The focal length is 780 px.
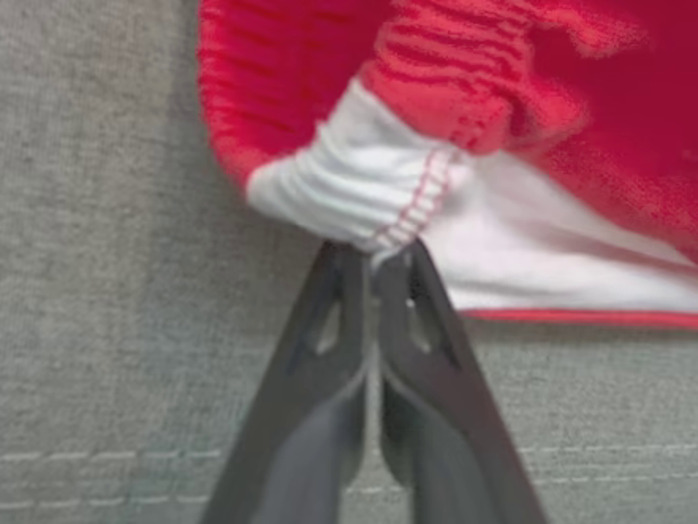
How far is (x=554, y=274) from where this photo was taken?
0.449 feet

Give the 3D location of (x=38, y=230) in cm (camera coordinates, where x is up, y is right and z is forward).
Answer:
(0.4, -4.0, 10.0)

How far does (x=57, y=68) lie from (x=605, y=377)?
0.12 metres

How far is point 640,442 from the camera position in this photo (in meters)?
0.17

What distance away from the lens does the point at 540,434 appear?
0.495 ft

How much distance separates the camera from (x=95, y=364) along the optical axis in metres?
0.11

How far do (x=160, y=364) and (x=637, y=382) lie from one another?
0.10 meters

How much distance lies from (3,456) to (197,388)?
0.088 ft

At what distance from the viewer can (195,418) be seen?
11.5cm

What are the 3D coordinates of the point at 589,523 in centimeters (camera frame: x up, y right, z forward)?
(-5.5, 5.1, 16.6)

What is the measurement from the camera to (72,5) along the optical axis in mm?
101

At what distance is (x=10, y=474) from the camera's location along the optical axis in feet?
0.34

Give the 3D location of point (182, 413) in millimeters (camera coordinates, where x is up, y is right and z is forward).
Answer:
(-22, -24, 114)

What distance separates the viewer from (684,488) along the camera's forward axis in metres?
0.18

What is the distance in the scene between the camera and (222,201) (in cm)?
11.2

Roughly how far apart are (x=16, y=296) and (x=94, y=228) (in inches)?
0.51
